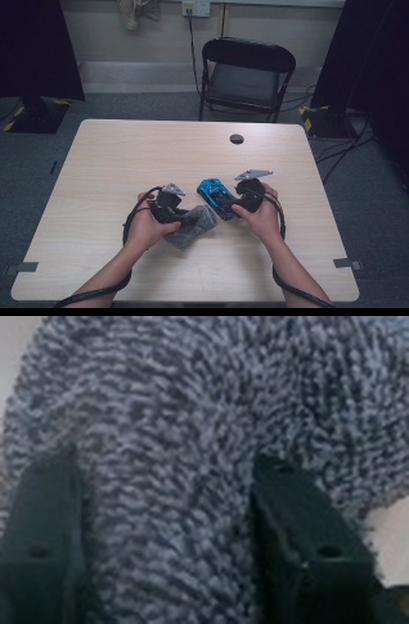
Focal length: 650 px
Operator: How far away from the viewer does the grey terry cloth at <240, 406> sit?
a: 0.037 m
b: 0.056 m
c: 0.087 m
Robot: c: 0.087 m
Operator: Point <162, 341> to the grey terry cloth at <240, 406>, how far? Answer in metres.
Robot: 0.013 m
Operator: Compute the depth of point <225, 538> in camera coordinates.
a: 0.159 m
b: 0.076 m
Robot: b: 0.076 m
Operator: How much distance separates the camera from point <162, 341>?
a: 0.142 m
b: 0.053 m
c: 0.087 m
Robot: c: 0.087 m
